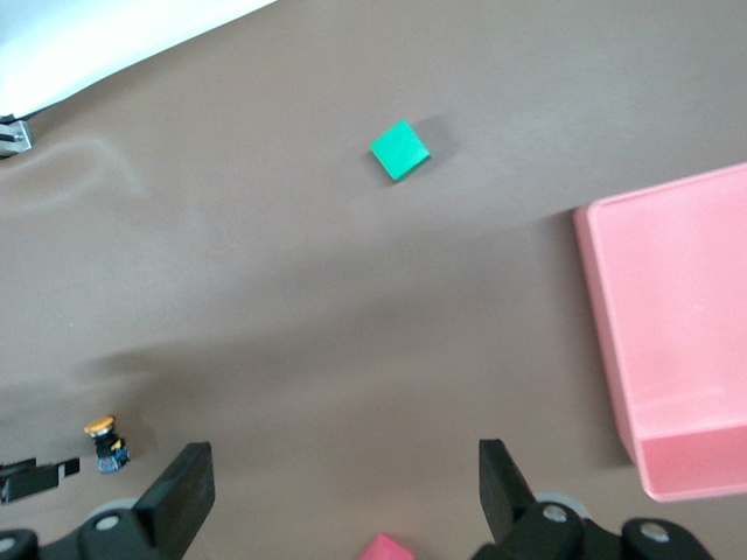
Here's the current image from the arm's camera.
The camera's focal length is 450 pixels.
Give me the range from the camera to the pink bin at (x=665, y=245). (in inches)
20.1 inches
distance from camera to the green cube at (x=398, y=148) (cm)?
49.8 centimetres
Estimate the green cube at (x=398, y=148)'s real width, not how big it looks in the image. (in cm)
4.8 centimetres
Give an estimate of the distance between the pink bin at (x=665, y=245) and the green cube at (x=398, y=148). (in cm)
32.4 centimetres
